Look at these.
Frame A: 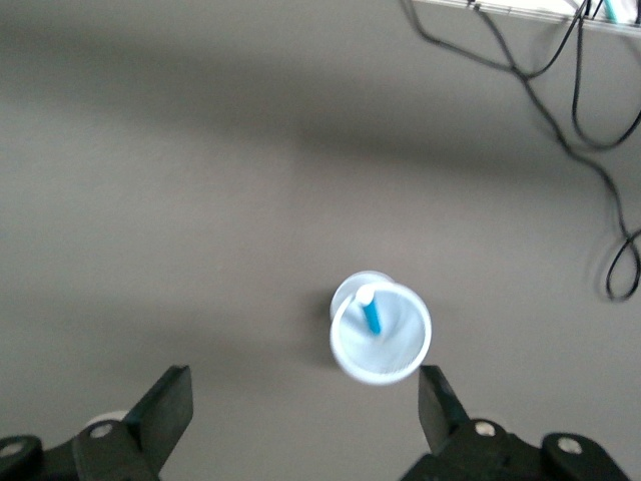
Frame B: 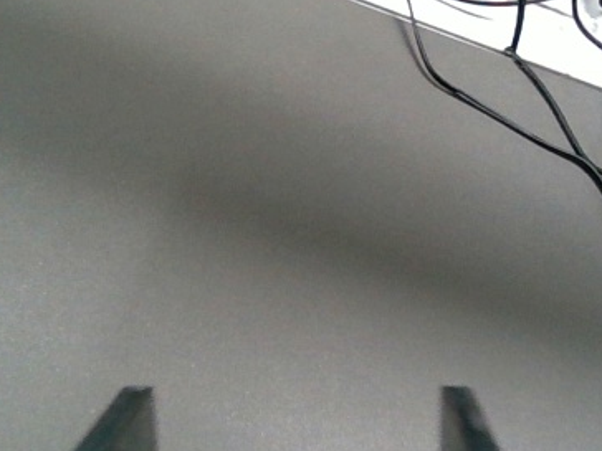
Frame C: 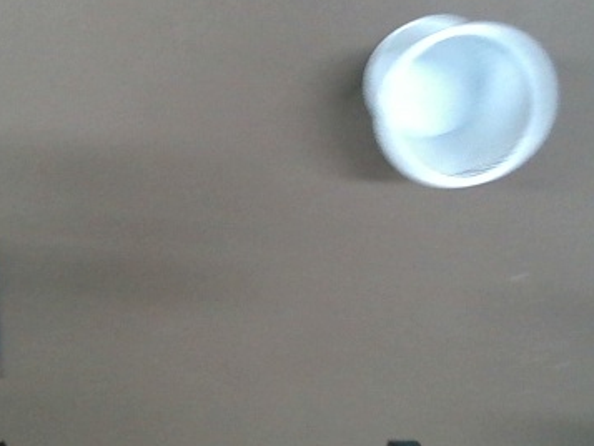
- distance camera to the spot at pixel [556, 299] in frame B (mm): 378
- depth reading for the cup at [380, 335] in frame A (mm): 433
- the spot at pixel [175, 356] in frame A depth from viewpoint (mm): 441
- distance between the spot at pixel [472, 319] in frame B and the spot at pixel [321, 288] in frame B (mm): 88
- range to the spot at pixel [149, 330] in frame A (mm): 440
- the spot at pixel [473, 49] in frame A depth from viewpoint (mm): 449
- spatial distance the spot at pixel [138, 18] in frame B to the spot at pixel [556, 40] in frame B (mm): 302
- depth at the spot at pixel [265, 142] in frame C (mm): 468
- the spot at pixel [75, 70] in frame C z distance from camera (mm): 449
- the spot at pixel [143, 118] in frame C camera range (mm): 461
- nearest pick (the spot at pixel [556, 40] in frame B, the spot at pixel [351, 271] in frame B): spot at pixel [351, 271] in frame B
